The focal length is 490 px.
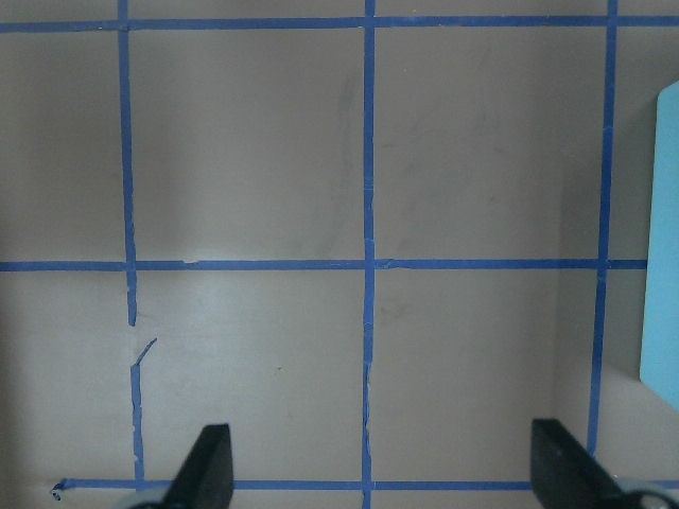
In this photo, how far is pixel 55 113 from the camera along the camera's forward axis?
496mm

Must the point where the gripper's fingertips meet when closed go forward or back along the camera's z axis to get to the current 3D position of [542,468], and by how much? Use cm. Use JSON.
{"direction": "back", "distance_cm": 2.4}

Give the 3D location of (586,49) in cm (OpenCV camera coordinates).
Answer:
(24.0, -20.2, 48.4)

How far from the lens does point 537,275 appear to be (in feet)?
1.665

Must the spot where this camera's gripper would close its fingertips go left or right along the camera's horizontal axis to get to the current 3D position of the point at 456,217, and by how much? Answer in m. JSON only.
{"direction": "right", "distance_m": 0.105}

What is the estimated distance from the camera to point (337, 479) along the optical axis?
0.533 meters

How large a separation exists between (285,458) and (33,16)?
1.709 ft

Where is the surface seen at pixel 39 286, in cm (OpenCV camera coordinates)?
(-31.6, 3.4, 51.5)

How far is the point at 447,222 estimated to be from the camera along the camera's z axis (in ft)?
1.650

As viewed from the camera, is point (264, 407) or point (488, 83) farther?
point (264, 407)

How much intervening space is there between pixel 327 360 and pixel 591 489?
1.379 feet

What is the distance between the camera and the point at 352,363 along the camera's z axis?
0.520 metres

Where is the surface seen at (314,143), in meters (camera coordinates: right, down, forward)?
(-0.027, -0.112, 0.496)

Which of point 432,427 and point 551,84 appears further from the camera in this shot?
point 432,427

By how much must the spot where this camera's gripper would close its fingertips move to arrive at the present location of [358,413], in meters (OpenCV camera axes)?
(0.006, 0.111, 0.365)

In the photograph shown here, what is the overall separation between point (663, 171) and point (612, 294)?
0.130 m

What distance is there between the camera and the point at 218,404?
526mm

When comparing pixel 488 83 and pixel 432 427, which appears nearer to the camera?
pixel 488 83

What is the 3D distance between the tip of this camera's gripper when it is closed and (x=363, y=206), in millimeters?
359

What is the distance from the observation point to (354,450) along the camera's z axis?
529mm

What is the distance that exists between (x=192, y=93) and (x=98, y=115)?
0.098 meters

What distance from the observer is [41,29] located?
48.7 cm

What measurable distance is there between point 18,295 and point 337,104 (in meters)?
0.388

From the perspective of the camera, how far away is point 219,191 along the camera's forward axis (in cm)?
50.2
